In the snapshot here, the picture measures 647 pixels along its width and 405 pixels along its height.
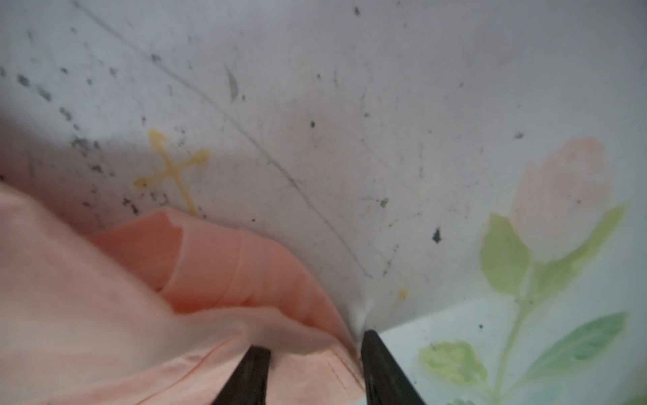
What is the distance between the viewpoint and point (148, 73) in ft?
0.212

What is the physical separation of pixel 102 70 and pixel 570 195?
0.529 feet

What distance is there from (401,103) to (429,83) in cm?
1.0

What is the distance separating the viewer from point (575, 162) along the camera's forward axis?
82 millimetres

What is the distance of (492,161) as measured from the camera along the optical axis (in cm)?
8.0

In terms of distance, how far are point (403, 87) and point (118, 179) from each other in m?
0.094

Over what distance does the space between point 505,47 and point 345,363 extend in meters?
0.119

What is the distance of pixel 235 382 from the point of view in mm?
66

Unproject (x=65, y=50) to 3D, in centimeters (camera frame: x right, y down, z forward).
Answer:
(-6.8, -4.2, 6.2)

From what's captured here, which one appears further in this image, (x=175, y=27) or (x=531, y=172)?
(x=531, y=172)

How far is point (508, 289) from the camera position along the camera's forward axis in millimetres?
98

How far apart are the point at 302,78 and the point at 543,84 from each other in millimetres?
78

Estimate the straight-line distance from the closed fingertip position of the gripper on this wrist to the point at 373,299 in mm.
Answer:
30

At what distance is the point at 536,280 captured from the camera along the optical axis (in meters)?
0.098

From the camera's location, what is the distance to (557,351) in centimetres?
11.2

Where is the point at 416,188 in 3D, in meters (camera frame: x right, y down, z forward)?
(0.035, -0.008, 0.081)

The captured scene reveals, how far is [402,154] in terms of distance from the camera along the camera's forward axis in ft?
0.253

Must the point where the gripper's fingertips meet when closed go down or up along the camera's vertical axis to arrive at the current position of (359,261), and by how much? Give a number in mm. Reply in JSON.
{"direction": "up", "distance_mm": 33}

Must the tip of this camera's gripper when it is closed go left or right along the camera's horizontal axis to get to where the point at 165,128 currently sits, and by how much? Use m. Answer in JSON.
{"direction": "left", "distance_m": 0.045}

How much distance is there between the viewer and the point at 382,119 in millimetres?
73

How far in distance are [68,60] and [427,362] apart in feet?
0.547

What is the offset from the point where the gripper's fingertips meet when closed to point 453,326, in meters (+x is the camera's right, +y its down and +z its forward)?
(0.063, -0.003, 0.008)

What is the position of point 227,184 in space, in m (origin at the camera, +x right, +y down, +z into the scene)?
(-0.030, -0.009, 0.076)

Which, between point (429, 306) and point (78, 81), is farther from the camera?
point (429, 306)
